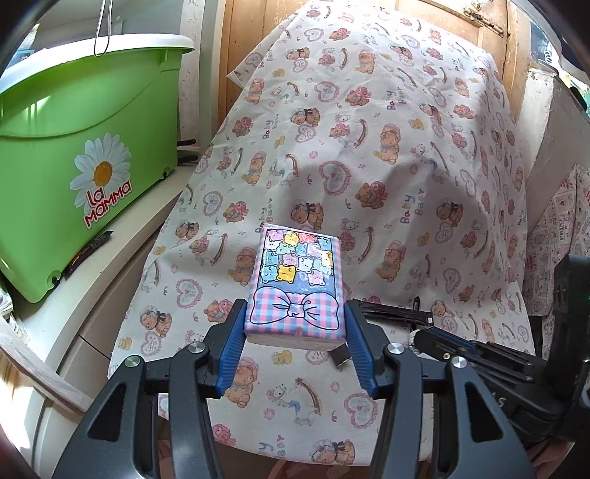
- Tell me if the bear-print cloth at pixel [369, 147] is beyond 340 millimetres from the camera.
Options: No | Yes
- No
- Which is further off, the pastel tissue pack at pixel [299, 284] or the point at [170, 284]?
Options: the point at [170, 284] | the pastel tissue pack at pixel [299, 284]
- the point at [170, 284]
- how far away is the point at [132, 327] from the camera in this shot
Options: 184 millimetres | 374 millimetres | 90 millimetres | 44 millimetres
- 184 millimetres
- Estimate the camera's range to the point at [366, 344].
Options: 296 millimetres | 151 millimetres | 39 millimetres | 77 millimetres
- 77 millimetres
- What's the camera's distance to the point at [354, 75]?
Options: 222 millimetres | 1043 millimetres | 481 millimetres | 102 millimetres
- 222 millimetres
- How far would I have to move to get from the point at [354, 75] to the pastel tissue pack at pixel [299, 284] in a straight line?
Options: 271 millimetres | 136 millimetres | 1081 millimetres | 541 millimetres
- 271 millimetres
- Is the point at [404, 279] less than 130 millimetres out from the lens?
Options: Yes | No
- No
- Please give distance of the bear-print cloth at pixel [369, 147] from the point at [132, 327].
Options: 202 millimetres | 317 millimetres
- 317 millimetres
